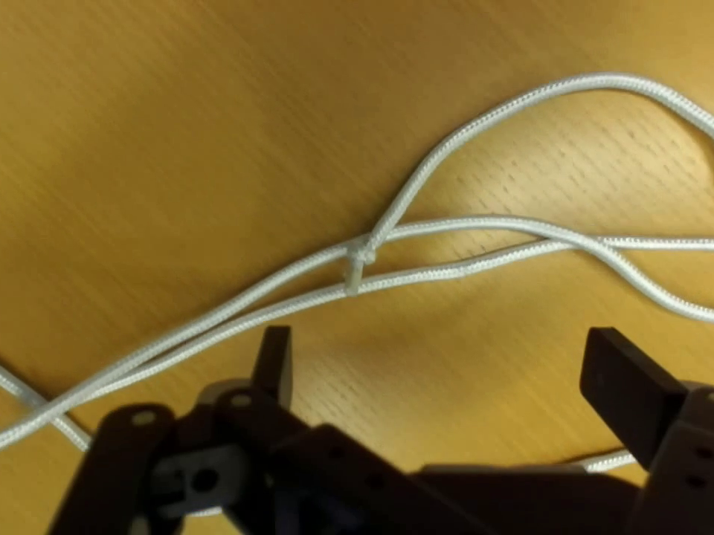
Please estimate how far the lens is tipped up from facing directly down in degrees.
Approximately 6°.
